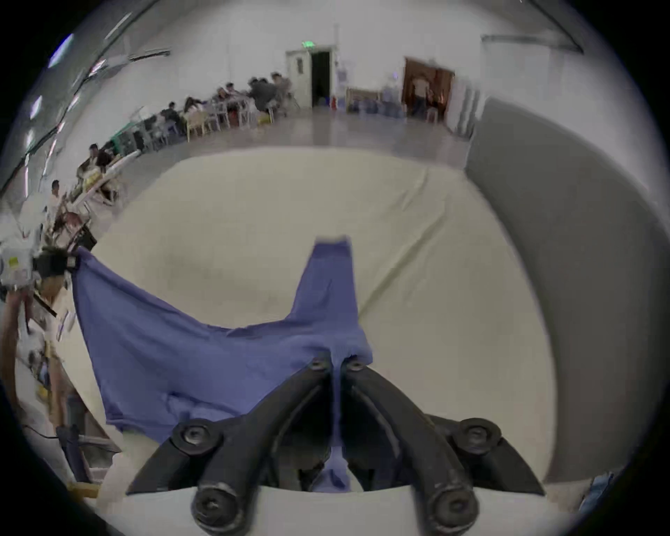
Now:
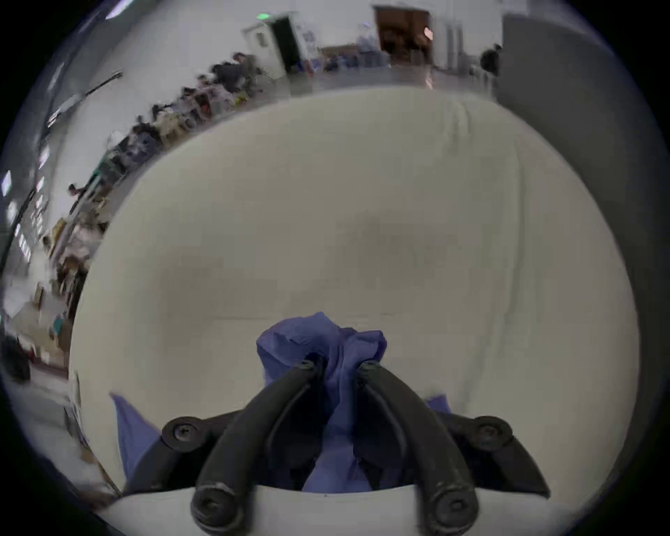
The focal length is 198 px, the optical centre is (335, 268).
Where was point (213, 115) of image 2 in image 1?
[238, 126]
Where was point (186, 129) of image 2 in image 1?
[210, 130]
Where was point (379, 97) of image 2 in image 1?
[366, 163]
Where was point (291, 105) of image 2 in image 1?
[307, 154]
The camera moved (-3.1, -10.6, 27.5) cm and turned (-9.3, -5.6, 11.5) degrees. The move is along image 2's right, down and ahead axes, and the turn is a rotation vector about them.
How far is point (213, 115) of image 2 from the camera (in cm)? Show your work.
In image 1: (238, 126)
Lens distortion: too large to triangulate
Estimated depth ≈ 310.8 cm
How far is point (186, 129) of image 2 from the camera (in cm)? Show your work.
In image 1: (210, 130)
Lens distortion: too large to triangulate
Estimated depth ≈ 307.7 cm
